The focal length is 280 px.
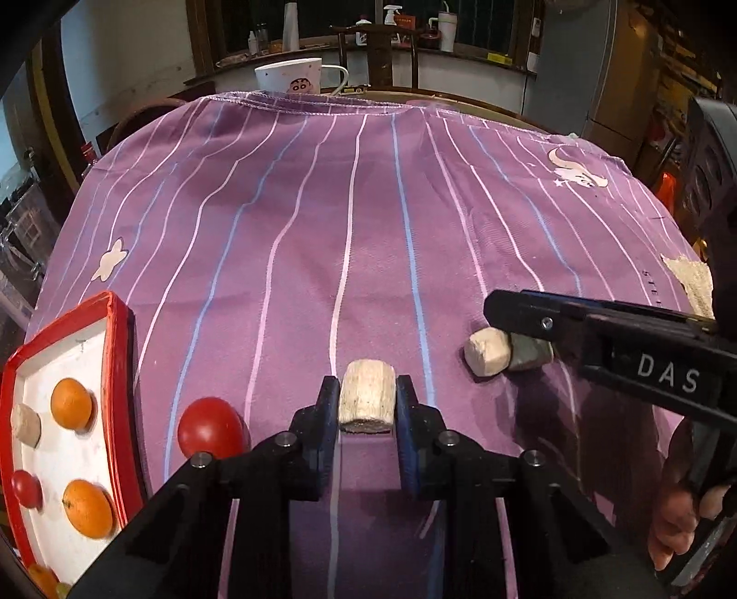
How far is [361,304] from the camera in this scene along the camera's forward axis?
0.157m

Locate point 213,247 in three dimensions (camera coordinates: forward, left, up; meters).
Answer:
(0.183, 0.113, 0.046)

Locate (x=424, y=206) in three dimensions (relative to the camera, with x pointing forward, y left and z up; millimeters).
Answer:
(210, -45, 83)

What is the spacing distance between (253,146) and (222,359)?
286 mm

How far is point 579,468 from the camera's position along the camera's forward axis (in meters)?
0.100

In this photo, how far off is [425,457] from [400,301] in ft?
0.323

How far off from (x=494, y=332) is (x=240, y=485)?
12.1cm

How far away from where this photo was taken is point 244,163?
10.13 inches

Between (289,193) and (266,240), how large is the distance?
2.56 inches

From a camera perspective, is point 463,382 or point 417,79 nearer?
point 463,382

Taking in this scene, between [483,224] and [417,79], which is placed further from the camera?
[417,79]

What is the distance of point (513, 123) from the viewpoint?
44.4 cm

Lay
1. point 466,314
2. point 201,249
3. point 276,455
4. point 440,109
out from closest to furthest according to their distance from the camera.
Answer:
point 276,455 → point 466,314 → point 201,249 → point 440,109

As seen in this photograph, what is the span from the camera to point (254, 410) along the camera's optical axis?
0.402ft

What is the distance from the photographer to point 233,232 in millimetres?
188

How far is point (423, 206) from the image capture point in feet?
0.690

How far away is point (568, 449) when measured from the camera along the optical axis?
0.350 ft
